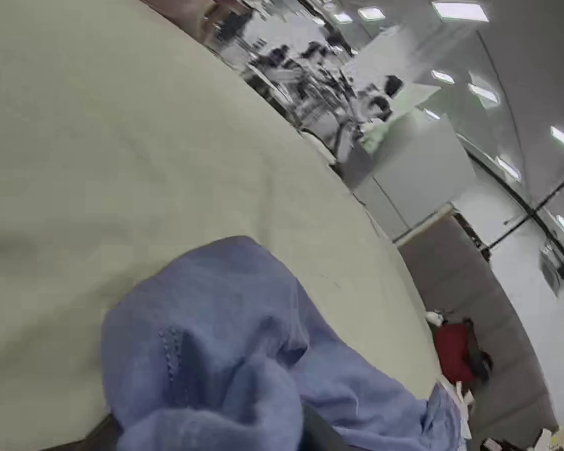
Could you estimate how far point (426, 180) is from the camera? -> 3.30 m
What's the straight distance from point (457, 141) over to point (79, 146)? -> 3.79 m
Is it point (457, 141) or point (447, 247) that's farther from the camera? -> point (457, 141)
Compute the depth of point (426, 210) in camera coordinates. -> 3.50 m
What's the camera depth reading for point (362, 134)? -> 3.21 m
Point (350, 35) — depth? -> 6.20 m
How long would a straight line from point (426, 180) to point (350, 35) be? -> 5.09 m
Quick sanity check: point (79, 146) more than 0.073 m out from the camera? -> yes
